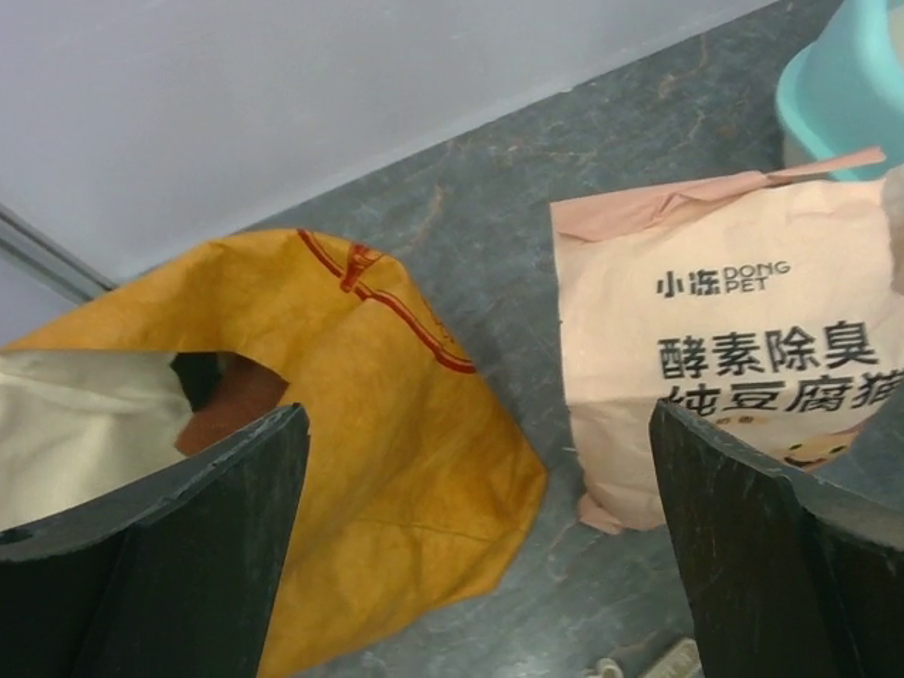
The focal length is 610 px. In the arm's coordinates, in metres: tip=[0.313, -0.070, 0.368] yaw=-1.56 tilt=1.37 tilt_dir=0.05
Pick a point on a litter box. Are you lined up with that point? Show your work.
Litter box: pixel (870, 84)
Spot straight below the gripper: (570, 583)
Error right in the picture: about 0.239 m
Error up in the picture: about 0.300 m
Picture right, in the arm's axes = (cos(yaw), sin(yaw)) = (cos(-1.56), sin(-1.56)) = (0.011, -1.000)
Picture up, in the arm's axes = (-sin(yaw), cos(yaw)) = (1.000, 0.011)
Move = error right * picture right + error up * picture up = 0.239 * (0.011, -1.000) + 0.300 * (1.000, 0.011) = (0.303, -0.236) m
New position = tip + move = (0.313, -0.070) + (0.303, -0.236) = (0.616, -0.306) m
Length of the move = sqrt(0.303^2 + (-0.236)^2) = 0.384 m
Lined up (within 0.02 m)? 0.384 >= 0.02, so no
